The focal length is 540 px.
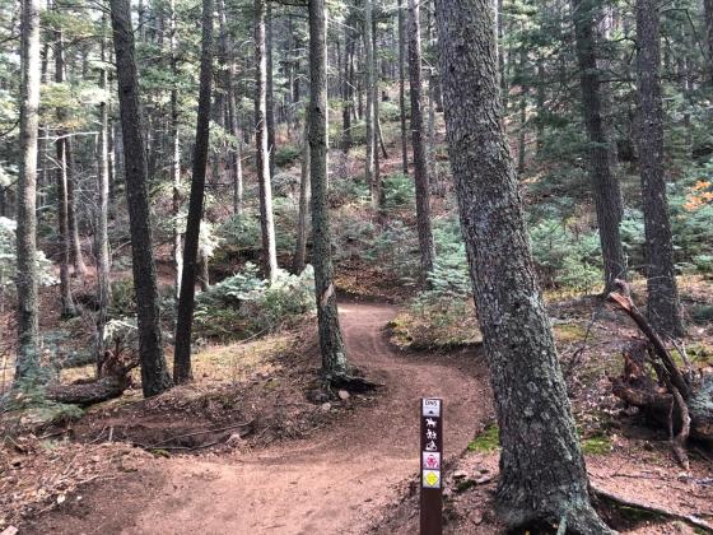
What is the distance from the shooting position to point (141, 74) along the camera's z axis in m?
14.7

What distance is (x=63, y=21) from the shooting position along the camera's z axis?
1131 centimetres

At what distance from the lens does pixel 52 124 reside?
15172 mm

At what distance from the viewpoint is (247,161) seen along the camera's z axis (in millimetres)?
36244

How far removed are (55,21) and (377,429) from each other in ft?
34.7

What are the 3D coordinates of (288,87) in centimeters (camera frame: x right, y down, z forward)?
(-597, -1574, 4714)

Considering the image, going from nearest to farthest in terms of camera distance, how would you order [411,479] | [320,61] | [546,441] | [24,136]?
[546,441]
[411,479]
[320,61]
[24,136]

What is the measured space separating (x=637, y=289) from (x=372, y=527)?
10.4 m

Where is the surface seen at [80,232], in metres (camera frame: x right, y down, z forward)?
(-14.87, -1.89, 28.72)

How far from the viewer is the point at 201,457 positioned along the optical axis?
727 centimetres

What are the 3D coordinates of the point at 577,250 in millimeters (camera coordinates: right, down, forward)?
(6354, -496, 15822)

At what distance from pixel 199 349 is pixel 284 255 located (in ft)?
26.9

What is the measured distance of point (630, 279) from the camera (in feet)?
49.7

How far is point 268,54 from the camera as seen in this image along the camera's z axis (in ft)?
74.0

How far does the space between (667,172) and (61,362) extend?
23.1 metres

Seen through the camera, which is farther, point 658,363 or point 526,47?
point 526,47

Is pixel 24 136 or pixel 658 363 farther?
pixel 24 136

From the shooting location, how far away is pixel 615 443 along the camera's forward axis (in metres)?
5.49

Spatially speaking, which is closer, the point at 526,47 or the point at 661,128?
the point at 661,128

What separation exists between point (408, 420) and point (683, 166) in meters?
19.9

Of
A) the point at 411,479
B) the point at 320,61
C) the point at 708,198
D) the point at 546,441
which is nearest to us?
the point at 546,441

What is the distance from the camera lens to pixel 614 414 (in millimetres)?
6103

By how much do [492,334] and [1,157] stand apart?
94.2 ft
